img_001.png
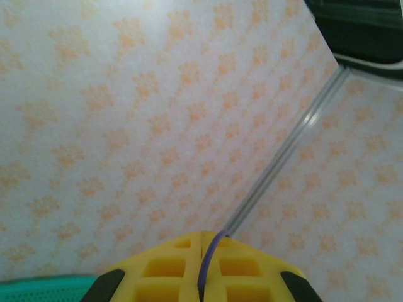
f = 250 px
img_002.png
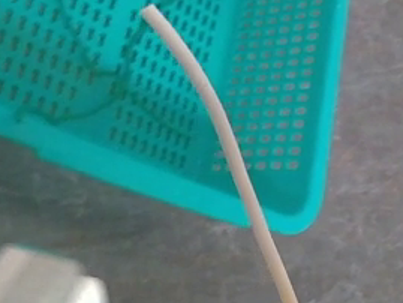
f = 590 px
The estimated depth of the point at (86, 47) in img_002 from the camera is 42.2 cm.
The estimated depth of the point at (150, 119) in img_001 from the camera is 51.5 cm.
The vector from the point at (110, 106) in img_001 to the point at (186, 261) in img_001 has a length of 43.2 cm.
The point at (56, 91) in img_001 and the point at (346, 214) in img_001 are 76.6 cm apart.
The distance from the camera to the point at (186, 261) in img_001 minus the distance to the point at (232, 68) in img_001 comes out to -49.0 cm.
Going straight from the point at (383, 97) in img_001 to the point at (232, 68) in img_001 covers 47.4 cm.
